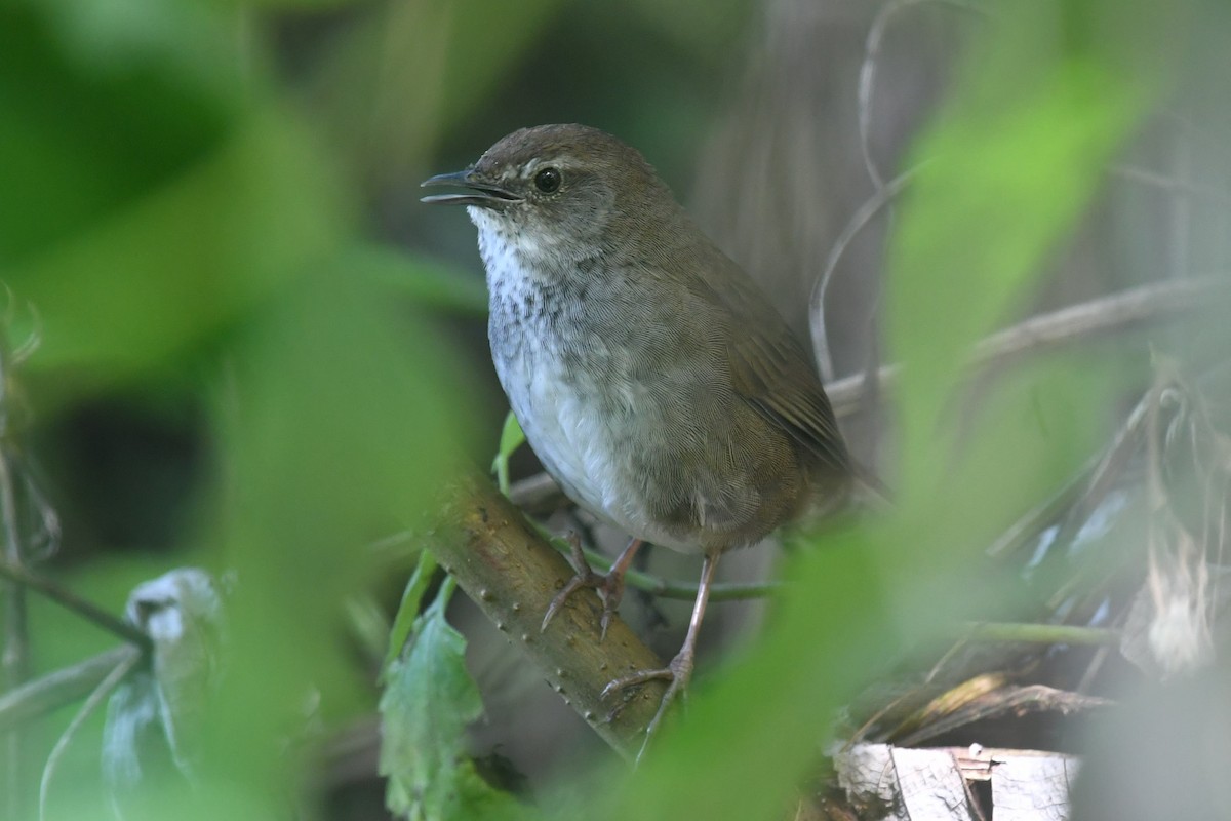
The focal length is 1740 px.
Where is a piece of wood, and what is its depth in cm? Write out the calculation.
Location: (527, 597)
Opposite edges: (450, 489), (642, 738)
Span in the image = √((642 − 450)² + (738 − 489)²) = 314 px
Physical span ≈ 4.5 cm
Distance from the camera = focal length × physical span ÷ span in the image = 1740 × 4.5 ÷ 314 = 24.9 cm
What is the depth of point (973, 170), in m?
0.141
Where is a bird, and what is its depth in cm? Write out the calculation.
Location: (644, 361)
Opposite edges: (521, 129), (738, 543)
Span in the image = √((738 − 521)² + (543 − 129)²) = 467 px
Physical span ≈ 7.9 cm
Distance from the camera = focal length × physical span ÷ span in the image = 1740 × 7.9 ÷ 467 = 29.4 cm
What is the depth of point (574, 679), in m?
0.250
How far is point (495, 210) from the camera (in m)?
0.301
